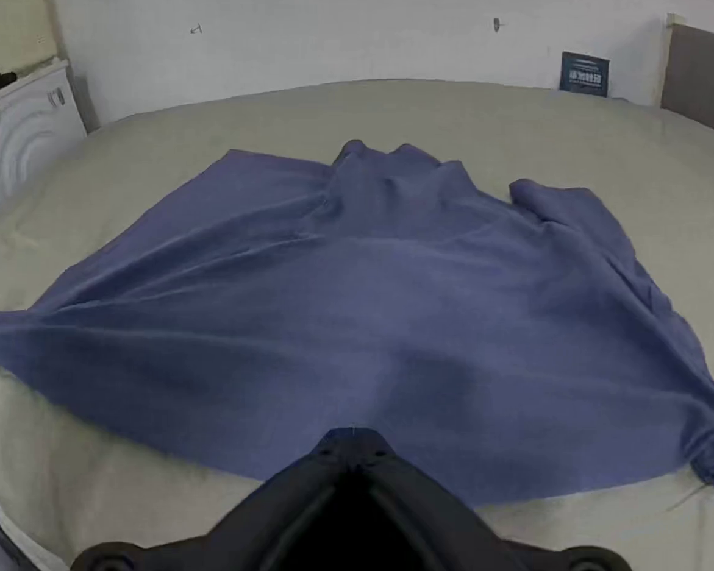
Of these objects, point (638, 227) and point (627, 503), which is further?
point (638, 227)

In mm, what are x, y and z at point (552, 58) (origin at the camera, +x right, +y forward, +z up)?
(606, 812, 701)

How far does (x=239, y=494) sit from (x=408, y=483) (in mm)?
143

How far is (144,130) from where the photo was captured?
31.99 inches

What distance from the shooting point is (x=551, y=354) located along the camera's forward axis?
0.21m

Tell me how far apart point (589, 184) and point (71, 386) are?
0.58m

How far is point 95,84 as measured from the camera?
3.376 feet

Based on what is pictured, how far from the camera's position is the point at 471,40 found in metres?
0.83

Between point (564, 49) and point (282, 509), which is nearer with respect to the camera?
point (282, 509)

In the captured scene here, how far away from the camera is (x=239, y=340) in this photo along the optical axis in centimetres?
22.9

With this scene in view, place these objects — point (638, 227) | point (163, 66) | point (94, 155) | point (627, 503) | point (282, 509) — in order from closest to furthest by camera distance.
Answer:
1. point (282, 509)
2. point (627, 503)
3. point (638, 227)
4. point (94, 155)
5. point (163, 66)

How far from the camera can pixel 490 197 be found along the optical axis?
1.081ft

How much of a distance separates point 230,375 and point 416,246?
17.1 cm

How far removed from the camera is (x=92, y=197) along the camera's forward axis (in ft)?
1.57

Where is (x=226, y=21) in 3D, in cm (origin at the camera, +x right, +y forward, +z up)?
(-43.1, 86.9, 86.8)

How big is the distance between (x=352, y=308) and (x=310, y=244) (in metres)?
0.08

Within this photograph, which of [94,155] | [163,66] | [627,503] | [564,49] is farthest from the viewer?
[163,66]

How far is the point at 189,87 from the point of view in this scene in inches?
41.06

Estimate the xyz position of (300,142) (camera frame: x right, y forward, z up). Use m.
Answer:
(-0.087, 0.505, 0.222)

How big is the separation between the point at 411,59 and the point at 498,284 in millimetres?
955

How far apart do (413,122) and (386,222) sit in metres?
0.33

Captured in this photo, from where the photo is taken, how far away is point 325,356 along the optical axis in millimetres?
221
